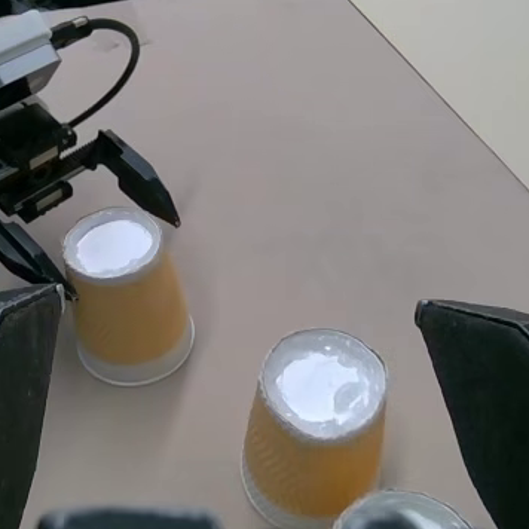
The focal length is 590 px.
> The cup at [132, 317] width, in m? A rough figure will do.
Just about 0.06 m.
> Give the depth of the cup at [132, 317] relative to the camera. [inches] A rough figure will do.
12 in from the camera.
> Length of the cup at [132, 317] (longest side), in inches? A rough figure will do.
My estimate is 4 in.
